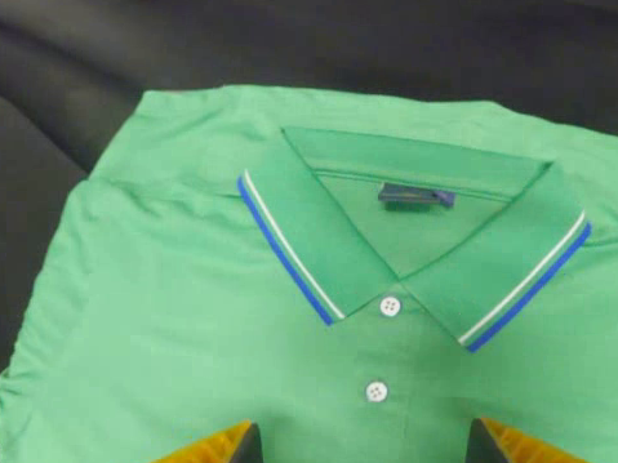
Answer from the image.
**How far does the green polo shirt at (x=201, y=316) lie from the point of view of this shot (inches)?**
7.2 in

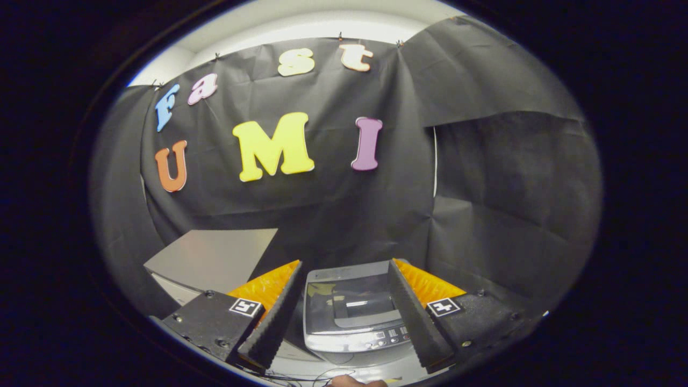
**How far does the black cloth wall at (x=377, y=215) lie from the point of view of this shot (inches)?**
36.2 in

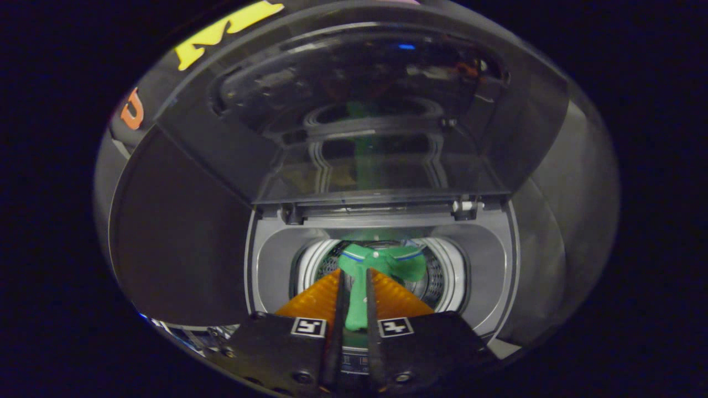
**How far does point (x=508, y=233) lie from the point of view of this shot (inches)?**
5.6 in

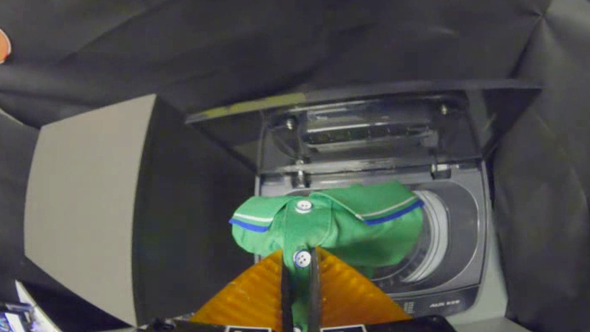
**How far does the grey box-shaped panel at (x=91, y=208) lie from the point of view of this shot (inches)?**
10.3 in

